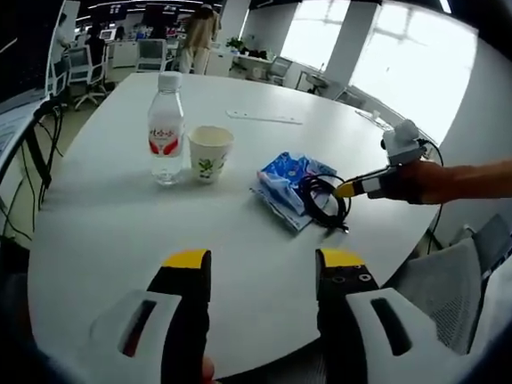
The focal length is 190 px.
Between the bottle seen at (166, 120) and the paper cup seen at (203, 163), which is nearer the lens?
bottle
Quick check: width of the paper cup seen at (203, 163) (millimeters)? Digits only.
57
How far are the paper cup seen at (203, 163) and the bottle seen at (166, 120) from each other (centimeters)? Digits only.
9.1
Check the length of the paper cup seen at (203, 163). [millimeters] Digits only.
94
